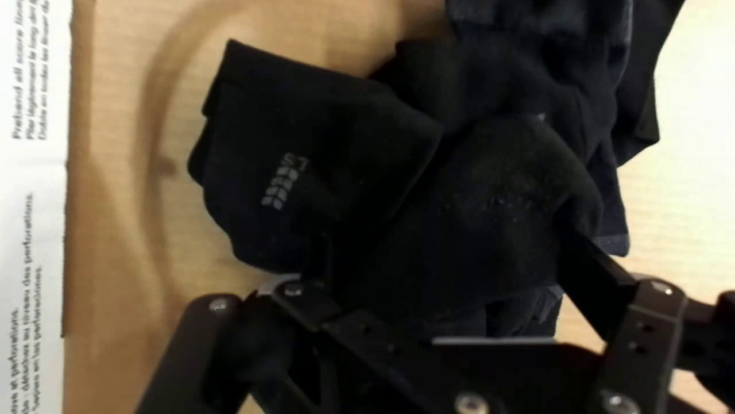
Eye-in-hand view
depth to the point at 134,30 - 18.2 centimeters
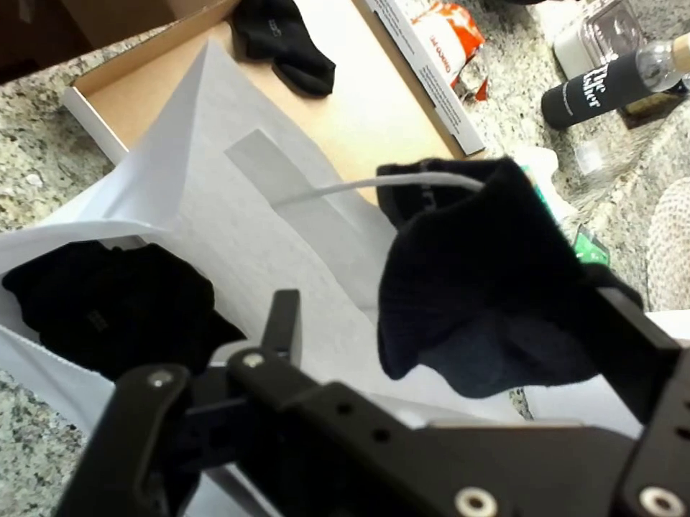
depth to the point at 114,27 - 111.6 centimeters
